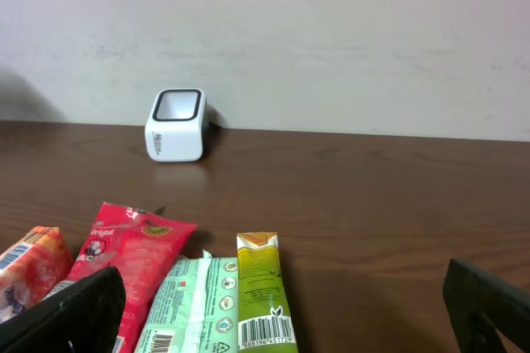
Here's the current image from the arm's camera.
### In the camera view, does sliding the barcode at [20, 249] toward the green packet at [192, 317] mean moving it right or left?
Right.

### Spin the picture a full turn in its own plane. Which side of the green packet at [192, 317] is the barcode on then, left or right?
Left.

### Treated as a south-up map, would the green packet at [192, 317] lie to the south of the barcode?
No.

